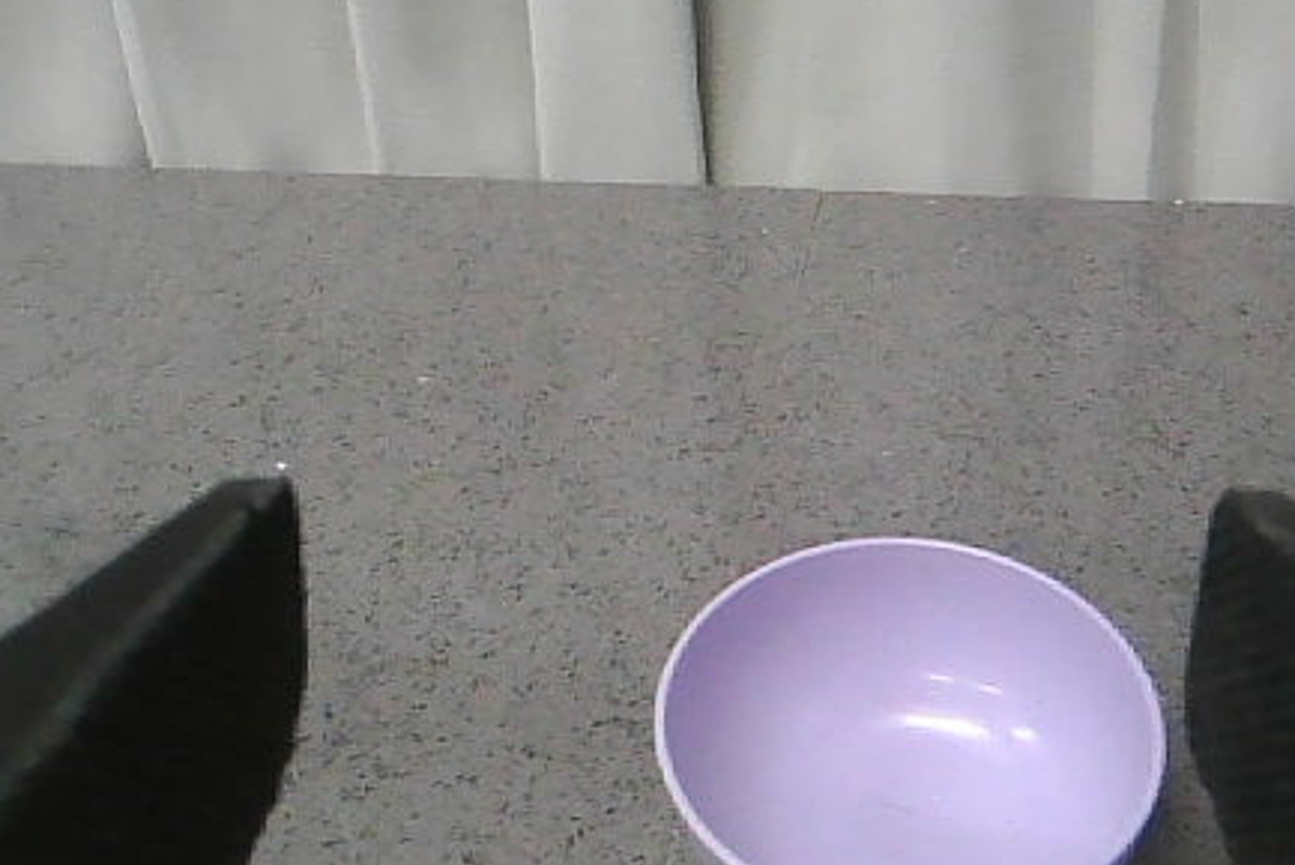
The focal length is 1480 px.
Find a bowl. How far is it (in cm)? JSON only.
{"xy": [910, 758], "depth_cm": 43.4}
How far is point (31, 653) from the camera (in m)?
0.087
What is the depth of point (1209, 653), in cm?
11.6
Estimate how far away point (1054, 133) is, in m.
0.788
